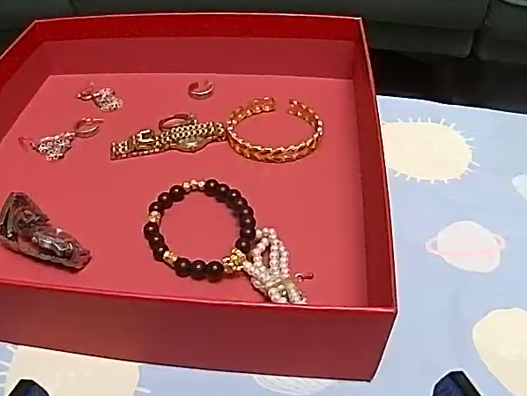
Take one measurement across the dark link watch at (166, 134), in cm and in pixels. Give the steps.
Actual size: about 6.2 cm
Edges: (124, 139), (226, 129)
Apparent size = sqrt((226 - 124)^2 + (139 - 129)^2) = 102 px
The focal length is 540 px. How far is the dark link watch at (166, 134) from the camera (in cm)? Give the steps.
Distance = focal length * actual size / apparent size = 540 * 6.2 / 102 = 32.8 cm
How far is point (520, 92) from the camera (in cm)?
96.0
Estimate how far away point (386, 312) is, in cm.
17.5
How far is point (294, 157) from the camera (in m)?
0.307
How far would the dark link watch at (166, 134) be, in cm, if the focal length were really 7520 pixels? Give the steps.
Distance = focal length * actual size / apparent size = 7520 * 6.2 / 102 = 457.1 cm
